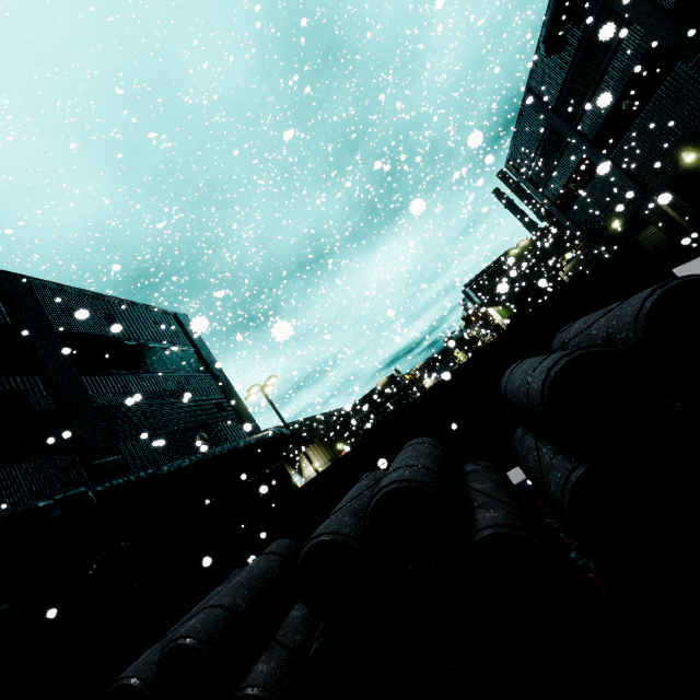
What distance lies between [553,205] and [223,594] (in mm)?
34705

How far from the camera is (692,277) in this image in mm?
2727

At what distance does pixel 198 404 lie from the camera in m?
15.9

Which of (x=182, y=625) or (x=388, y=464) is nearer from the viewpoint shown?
(x=182, y=625)

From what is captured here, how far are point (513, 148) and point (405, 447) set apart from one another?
32.5 metres

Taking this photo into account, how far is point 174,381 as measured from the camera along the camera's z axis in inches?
614

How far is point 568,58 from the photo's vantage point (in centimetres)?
1917

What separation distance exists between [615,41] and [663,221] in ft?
34.0

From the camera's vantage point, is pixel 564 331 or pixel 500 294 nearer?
pixel 564 331

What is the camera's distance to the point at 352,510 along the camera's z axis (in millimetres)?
3881

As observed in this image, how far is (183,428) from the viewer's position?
14070mm

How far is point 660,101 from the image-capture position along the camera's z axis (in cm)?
1670

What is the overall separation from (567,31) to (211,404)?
2621cm

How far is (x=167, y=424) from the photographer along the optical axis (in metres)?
13.5

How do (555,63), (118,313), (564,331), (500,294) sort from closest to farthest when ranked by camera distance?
(564,331)
(118,313)
(555,63)
(500,294)

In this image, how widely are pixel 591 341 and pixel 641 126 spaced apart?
893 inches

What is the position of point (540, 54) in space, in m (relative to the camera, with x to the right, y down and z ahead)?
(11.14, -17.28, 20.44)

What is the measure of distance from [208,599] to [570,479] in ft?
17.1

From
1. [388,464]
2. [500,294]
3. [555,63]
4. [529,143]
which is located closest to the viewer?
[388,464]

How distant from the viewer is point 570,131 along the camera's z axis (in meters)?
22.3

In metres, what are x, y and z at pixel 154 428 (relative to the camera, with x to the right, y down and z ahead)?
(-7.18, 2.88, 12.88)

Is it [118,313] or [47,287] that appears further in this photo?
[118,313]

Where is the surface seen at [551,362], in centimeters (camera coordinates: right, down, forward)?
(175, 11, 304)
